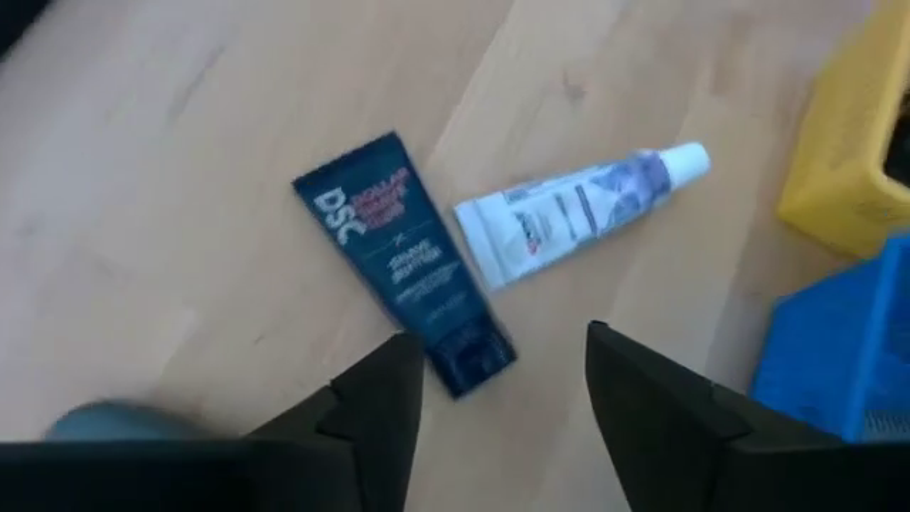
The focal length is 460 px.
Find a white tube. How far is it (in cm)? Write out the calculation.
Position in the image: (529, 222)
Edge pixels: (470, 250), (699, 144)
Span in the image = sqrt((699 - 470)^2 + (250 - 144)^2) = 252 px
True span: about 10.1 cm
Distance = focal length * true span / span in the image = 460 * 10.1 / 252 = 18.4 cm
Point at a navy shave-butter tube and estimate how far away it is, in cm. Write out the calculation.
Position in the image: (364, 196)
Edge pixels: (342, 155), (470, 390)
Span in the image = sqrt((470 - 342)^2 + (390 - 155)^2) = 268 px
True span: about 9.9 cm
Distance = focal length * true span / span in the image = 460 * 9.9 / 268 = 17.0 cm
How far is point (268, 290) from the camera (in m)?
0.169
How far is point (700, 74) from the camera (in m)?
0.213
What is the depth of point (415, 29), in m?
0.197
